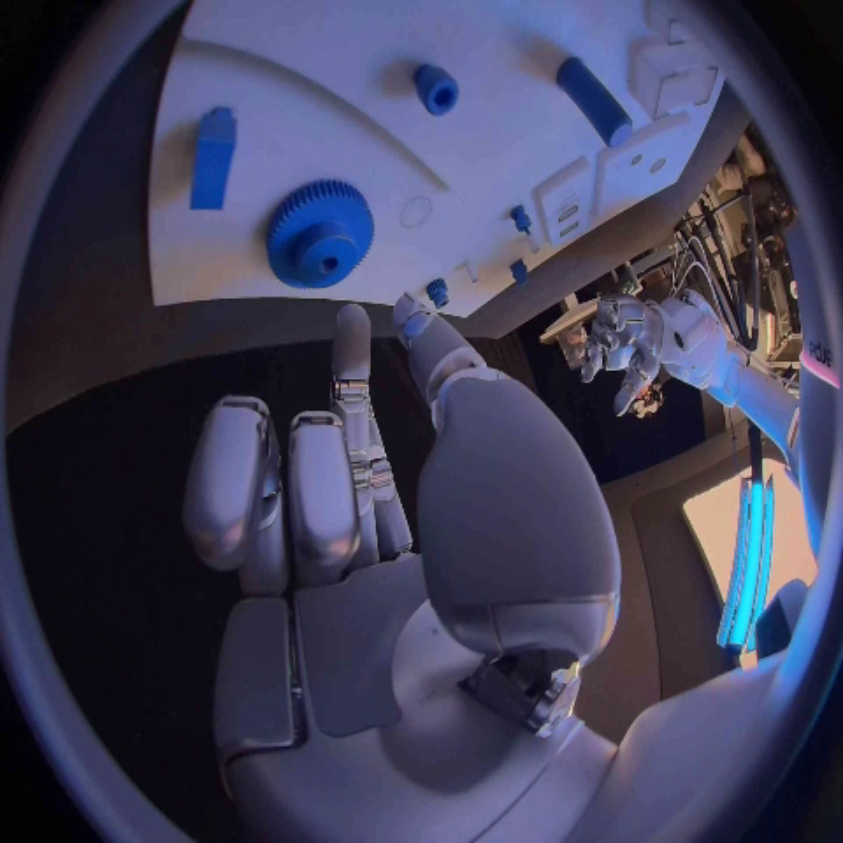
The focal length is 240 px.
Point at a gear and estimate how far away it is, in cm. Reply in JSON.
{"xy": [318, 234], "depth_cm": 9.7}
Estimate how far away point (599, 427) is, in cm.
238.4
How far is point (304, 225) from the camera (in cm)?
9.3
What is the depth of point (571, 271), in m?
0.377
